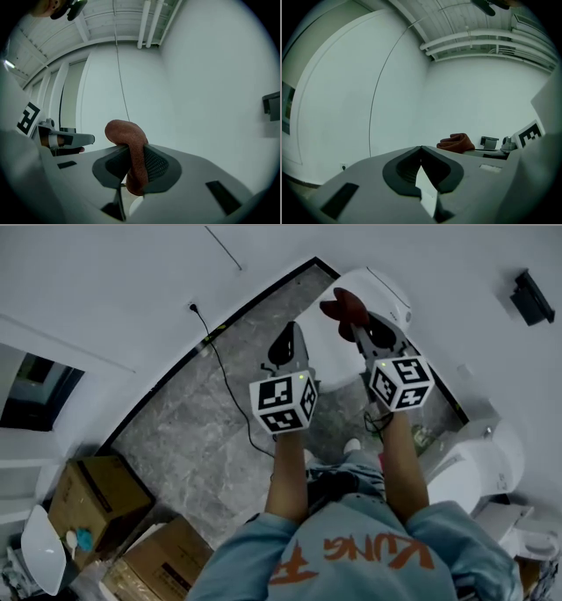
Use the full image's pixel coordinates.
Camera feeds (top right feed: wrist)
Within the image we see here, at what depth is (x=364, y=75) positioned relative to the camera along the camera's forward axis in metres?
0.491

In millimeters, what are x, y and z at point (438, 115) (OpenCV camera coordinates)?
(247, 53, 955)

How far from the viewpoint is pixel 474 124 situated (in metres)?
0.663

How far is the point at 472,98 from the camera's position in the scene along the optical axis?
75.3 cm

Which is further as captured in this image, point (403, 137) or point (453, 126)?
point (403, 137)

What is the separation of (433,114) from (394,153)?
0.956m

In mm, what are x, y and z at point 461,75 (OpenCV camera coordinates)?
(664, -627, 914)

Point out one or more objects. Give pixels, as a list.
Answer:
- cloth [457, 142]

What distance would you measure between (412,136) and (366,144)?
27.49 inches

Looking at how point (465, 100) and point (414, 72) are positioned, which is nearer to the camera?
point (465, 100)

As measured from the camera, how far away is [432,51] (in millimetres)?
1039

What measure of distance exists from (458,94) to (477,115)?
39.9 centimetres

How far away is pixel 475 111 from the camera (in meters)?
0.698

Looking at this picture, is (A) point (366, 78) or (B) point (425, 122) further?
(B) point (425, 122)

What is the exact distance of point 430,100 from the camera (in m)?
1.105

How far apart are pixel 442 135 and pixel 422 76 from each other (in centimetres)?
114.0

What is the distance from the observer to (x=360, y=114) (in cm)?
52.2

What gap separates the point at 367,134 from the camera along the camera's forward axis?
57.8 centimetres
